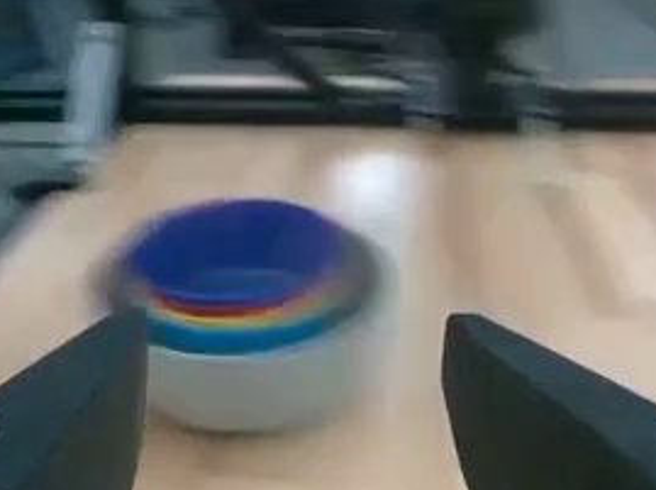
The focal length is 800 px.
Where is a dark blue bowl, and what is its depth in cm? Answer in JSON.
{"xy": [235, 252], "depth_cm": 45.8}
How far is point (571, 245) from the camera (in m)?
0.55
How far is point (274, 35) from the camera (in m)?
0.80
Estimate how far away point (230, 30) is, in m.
0.79
